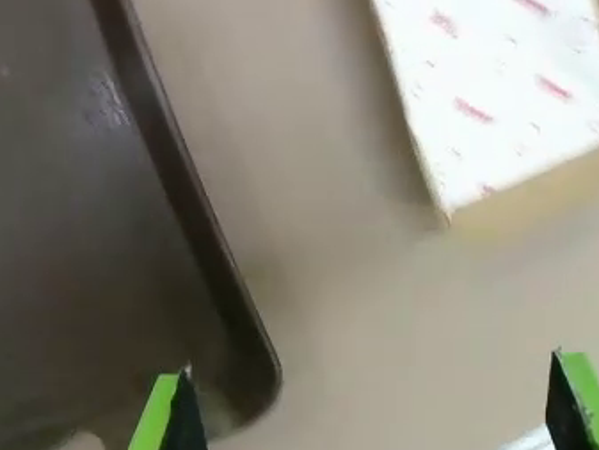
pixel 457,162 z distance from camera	300 millimeters
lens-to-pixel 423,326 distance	322 millimeters
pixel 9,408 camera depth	301 millimeters
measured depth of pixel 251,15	270 millimeters
